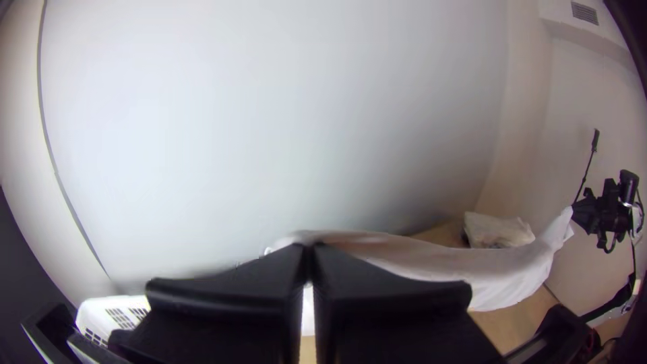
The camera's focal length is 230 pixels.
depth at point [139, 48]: 38 cm.
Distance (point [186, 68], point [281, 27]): 25 cm.
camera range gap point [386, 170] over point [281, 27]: 27 cm.
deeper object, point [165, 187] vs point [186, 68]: Point [165, 187].
